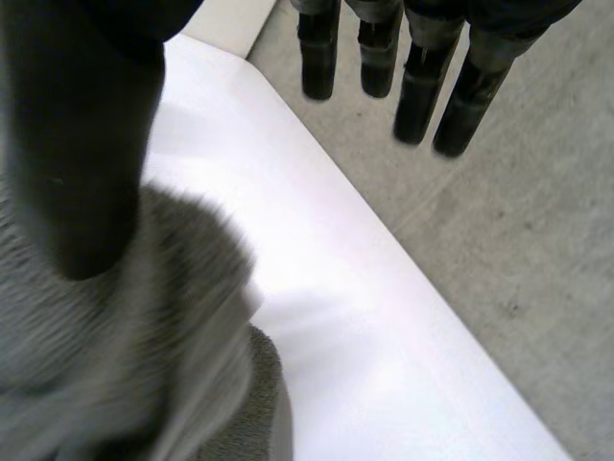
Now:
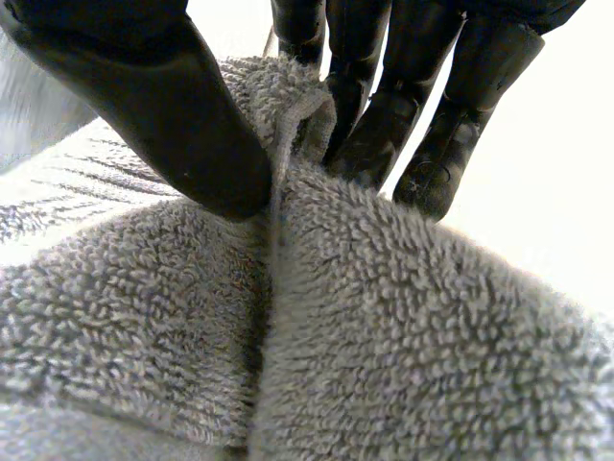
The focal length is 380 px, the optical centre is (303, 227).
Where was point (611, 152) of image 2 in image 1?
out of view
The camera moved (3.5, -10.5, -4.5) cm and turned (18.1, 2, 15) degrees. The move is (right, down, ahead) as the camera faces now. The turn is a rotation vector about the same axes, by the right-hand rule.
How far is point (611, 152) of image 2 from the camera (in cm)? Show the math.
Match in image 1: out of view, so can't triangulate
Estimated depth ≈ 52.5 cm
